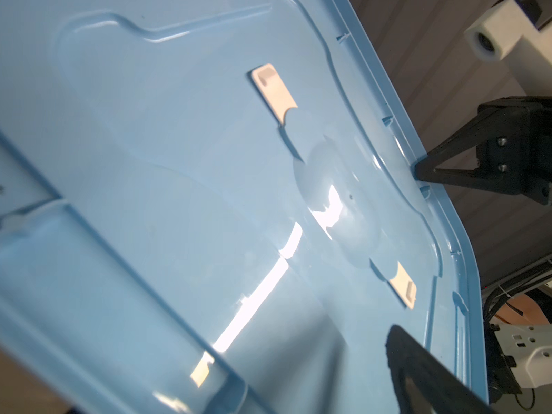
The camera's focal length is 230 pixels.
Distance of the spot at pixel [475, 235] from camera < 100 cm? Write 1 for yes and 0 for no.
1

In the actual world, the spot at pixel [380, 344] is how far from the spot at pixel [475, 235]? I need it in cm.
62.9 cm.

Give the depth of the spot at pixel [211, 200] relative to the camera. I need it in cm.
8.1 cm.

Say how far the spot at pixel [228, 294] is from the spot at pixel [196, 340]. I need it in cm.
1.5 cm.

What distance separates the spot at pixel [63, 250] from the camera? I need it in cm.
5.4 cm.

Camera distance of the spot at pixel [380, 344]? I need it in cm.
12.9 cm.

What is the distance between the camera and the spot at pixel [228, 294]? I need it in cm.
7.7 cm.

